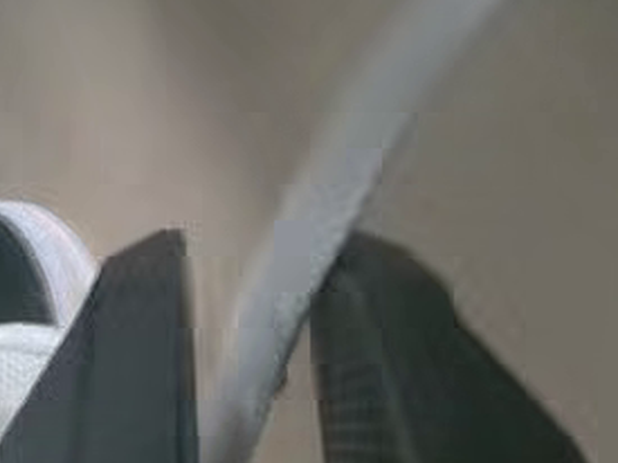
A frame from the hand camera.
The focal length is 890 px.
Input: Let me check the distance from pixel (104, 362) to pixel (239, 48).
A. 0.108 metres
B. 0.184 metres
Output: A
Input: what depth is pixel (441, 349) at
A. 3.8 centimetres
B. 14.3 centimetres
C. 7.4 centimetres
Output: C
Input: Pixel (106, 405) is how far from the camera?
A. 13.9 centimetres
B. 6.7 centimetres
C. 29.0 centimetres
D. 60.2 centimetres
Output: B
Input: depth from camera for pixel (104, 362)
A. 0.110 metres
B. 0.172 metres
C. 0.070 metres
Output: C
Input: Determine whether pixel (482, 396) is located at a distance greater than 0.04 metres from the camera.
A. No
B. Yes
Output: B
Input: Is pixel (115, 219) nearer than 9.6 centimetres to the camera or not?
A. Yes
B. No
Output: B
